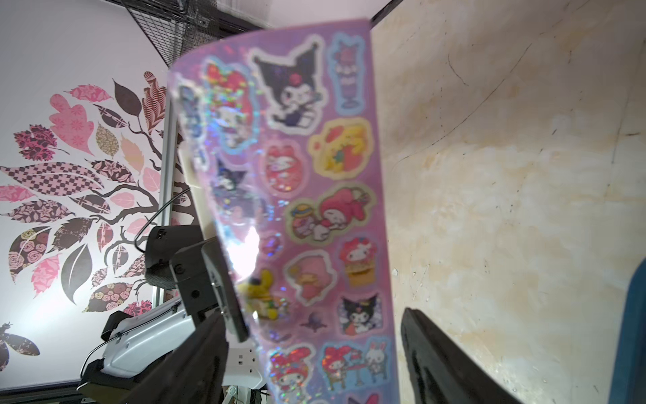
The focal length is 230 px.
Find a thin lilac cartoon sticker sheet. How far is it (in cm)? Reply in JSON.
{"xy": [272, 93], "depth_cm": 6.4}
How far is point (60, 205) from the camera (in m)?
0.60
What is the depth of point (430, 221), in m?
0.31
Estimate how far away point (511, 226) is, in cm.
21.9
